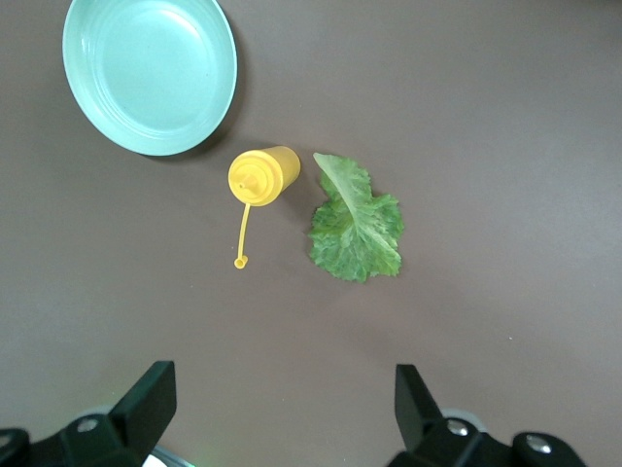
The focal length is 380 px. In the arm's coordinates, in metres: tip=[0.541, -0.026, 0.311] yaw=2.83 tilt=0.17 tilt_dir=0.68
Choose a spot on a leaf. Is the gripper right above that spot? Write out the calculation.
Leaf: at (355, 233)
Spot straight below the gripper: (324, 220)
Error right in the picture ≈ 0.037 m
Error up in the picture ≈ -0.013 m
Picture right, in the arm's axes = (cos(yaw), sin(yaw)) = (cos(2.83), sin(2.83)) = (-0.952, 0.307)
Picture up, in the arm's axes = (-sin(yaw), cos(yaw)) = (-0.307, -0.952)
Move = error right × picture right + error up × picture up = 0.037 × (-0.952, 0.307) + (-0.013) × (-0.307, -0.952) = (-0.031, 0.024) m
New position = tip + move = (0.541, -0.026) + (-0.031, 0.024) = (0.510, -0.002) m
Length of the move = √((-0.031)² + 0.024²) = 0.039 m
Lined up (within 0.02 m)? 0.039 ≥ 0.02, so no
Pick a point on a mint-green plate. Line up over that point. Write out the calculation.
Mint-green plate: at (152, 63)
Spot straight below the gripper: (324, 220)
Error right in the picture ≈ -0.199 m
Error up in the picture ≈ 0.184 m
Picture right, in the arm's axes = (cos(yaw), sin(yaw)) = (cos(2.83), sin(2.83)) = (-0.952, 0.307)
Picture up, in the arm's axes = (-sin(yaw), cos(yaw)) = (-0.307, -0.952)
Move = error right × picture right + error up × picture up = -0.199 × (-0.952, 0.307) + 0.184 × (-0.307, -0.952) = (0.133, -0.236) m
New position = tip + move = (0.541, -0.026) + (0.133, -0.236) = (0.674, -0.262) m
Length of the move = √(0.133² + (-0.236)²) = 0.271 m
Lined up already (within 0.02 m)? 0.271 ≥ 0.02, so no
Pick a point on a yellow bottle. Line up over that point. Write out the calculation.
Yellow bottle: at (259, 172)
Spot straight below the gripper: (324, 220)
Error right in the picture ≈ -0.045 m
Error up in the picture ≈ 0.072 m
Picture right, in the arm's axes = (cos(yaw), sin(yaw)) = (cos(2.83), sin(2.83)) = (-0.952, 0.307)
Picture up, in the arm's axes = (-sin(yaw), cos(yaw)) = (-0.307, -0.952)
Move = error right × picture right + error up × picture up = -0.045 × (-0.952, 0.307) + 0.072 × (-0.307, -0.952) = (0.021, -0.082) m
New position = tip + move = (0.541, -0.026) + (0.021, -0.082) = (0.562, -0.108) m
Length of the move = √(0.021² + (-0.082)²) = 0.085 m
Lined up already (within 0.02 m)? 0.085 ≥ 0.02, so no
